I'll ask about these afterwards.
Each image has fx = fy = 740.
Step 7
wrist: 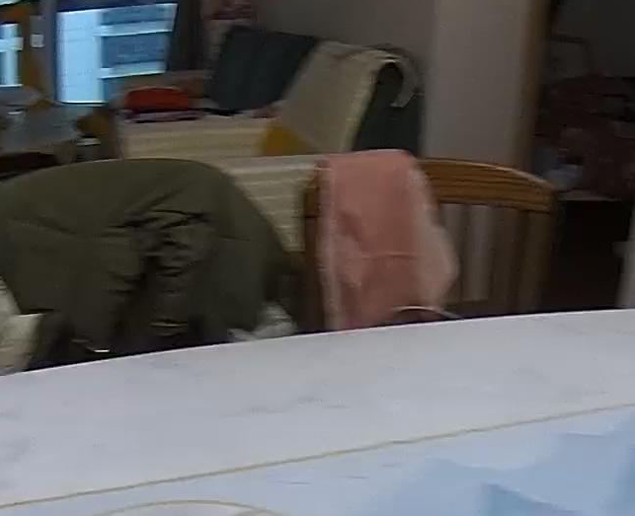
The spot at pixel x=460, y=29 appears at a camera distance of 2.14 m.
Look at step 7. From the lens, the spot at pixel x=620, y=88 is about 4.19 m away.
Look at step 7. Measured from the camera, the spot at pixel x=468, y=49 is 2.17 m away.
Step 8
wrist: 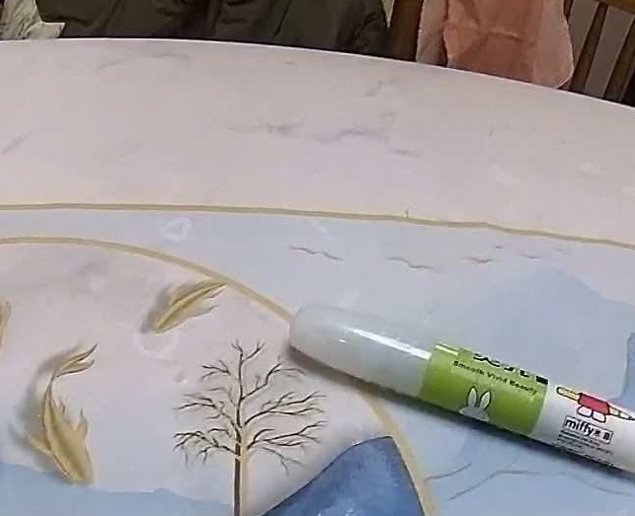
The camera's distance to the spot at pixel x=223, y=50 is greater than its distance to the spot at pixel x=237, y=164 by 0.11 m.
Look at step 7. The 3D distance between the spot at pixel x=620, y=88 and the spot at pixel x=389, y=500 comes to 4.31 m.
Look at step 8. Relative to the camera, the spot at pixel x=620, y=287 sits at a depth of 0.29 m.
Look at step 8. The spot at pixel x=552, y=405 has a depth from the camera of 0.21 m.
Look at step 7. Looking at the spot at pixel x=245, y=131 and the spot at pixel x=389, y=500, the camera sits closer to the spot at pixel x=389, y=500.
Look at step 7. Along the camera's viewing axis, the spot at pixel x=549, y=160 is 3.59 m out.
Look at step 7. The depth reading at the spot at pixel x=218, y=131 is 2.65 m.
